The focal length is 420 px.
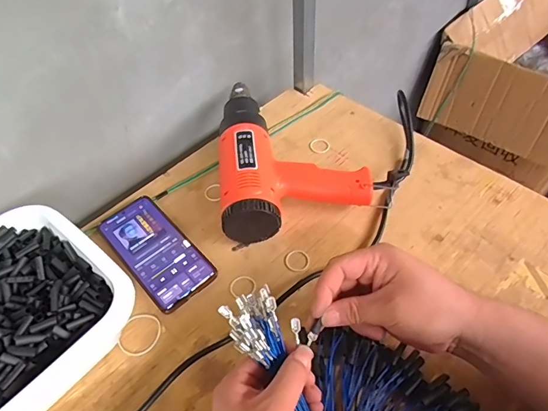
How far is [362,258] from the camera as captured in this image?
369mm

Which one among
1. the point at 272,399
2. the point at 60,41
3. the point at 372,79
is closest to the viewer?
the point at 272,399

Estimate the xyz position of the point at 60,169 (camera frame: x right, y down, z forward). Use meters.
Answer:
(-0.288, -0.049, 0.565)

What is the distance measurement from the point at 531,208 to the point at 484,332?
0.856ft

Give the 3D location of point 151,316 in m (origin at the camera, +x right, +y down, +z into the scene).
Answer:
(-0.137, 0.124, 0.470)

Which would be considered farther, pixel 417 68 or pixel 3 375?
pixel 417 68

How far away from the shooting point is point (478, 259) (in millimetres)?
496

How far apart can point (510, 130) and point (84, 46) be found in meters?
1.119

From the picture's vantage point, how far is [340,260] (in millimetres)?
369

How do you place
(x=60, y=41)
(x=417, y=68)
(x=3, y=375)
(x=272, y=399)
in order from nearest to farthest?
(x=272, y=399) < (x=3, y=375) < (x=60, y=41) < (x=417, y=68)

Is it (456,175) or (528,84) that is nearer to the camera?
(456,175)

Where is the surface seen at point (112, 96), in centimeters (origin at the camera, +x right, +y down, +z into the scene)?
(-21.8, -14.6, 56.4)

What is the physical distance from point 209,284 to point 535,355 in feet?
1.066

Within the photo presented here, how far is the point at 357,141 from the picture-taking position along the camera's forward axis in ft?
2.089

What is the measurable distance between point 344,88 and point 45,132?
662mm

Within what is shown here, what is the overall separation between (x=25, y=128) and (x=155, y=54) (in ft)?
0.641

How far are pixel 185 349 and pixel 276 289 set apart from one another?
119mm

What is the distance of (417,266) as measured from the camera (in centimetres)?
36.2

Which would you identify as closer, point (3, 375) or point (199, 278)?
point (3, 375)

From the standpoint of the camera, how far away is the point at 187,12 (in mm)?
590

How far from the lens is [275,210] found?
490mm

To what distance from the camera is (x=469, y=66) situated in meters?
1.205

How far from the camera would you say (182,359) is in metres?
0.438
